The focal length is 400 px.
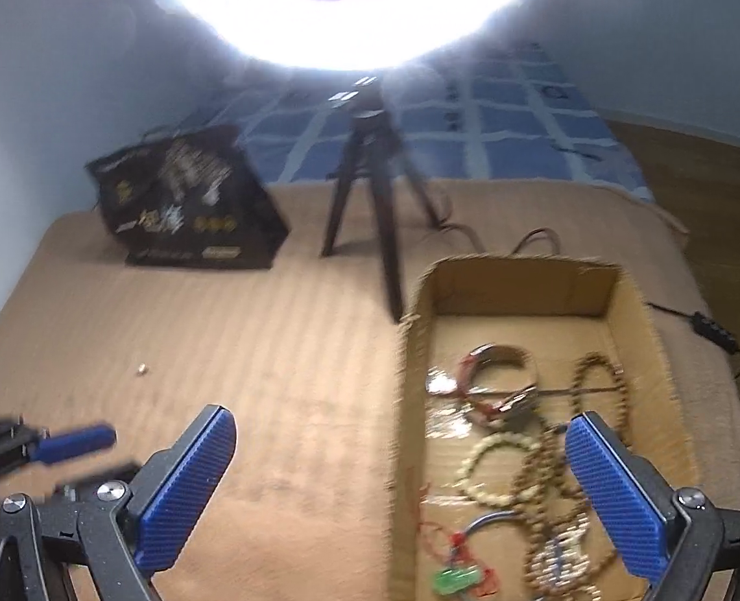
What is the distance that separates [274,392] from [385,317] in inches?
4.68

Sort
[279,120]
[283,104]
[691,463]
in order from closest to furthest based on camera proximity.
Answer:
[691,463], [279,120], [283,104]

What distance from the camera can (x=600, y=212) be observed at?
421 millimetres

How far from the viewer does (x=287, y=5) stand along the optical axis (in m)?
0.22

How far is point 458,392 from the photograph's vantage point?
0.28m

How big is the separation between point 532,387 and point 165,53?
108.2cm

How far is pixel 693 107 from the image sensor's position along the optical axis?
113.4 centimetres

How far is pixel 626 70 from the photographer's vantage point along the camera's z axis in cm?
114.5

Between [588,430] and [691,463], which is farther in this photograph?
[691,463]

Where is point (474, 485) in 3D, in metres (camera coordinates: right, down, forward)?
(0.068, 0.125, 0.242)

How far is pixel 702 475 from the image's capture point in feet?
0.68

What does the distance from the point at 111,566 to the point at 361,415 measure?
0.835ft

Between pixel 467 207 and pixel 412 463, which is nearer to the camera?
pixel 412 463

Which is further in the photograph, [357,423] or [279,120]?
[279,120]

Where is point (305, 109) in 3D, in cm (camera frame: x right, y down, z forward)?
(-14.1, -40.2, 77.1)

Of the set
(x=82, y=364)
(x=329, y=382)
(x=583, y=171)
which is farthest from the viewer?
(x=583, y=171)

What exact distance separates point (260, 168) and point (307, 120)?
19.1 cm

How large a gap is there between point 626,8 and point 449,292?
152.6 centimetres

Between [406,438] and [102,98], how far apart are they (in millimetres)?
892

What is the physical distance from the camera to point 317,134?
674mm

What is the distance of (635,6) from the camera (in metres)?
0.93

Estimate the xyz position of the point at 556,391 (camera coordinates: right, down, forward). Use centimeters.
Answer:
(14.0, 7.0, 27.4)

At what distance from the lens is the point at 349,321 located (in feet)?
1.19
